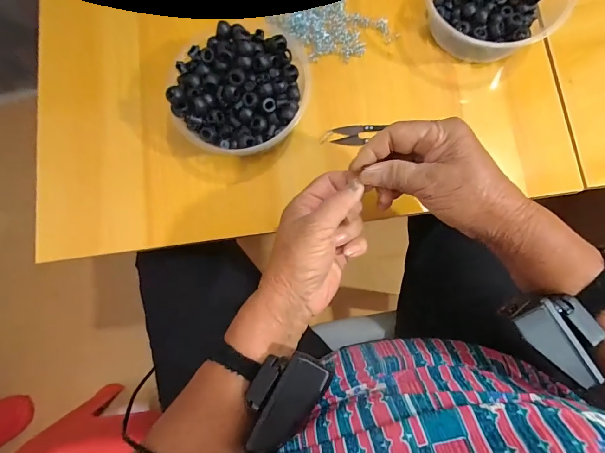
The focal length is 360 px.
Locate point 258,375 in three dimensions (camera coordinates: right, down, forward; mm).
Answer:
(-31, 106, 252)

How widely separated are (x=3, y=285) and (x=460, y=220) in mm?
1339

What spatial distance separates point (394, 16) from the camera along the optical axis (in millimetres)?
411

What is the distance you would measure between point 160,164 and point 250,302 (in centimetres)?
22.3

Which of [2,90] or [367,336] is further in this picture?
[2,90]

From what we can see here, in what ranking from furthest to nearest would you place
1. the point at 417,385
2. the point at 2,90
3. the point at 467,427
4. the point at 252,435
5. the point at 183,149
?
1. the point at 2,90
2. the point at 183,149
3. the point at 417,385
4. the point at 252,435
5. the point at 467,427

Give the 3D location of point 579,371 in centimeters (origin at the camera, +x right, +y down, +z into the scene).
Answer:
(17.9, 9.4, 23.0)

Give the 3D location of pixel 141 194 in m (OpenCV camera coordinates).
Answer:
(-0.184, -0.037, 0.405)

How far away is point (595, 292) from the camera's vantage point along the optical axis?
9.21 inches

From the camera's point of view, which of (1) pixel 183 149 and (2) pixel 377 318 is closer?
(1) pixel 183 149

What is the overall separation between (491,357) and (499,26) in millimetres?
335

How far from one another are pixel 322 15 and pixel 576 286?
1.208 ft

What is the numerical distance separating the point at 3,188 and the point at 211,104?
1109 millimetres

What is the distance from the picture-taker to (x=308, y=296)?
27.6 centimetres

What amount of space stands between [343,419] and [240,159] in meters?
0.28

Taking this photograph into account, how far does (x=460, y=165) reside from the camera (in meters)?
0.25

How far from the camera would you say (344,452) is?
0.22 meters

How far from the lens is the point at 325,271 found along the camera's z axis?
28.4 cm

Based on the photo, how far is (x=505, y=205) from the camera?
24.9 centimetres

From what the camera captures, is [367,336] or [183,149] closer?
[183,149]

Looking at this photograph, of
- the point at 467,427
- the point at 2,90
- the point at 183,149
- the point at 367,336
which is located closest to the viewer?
the point at 467,427

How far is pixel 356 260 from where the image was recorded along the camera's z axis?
0.97m

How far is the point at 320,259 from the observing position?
27.2 cm
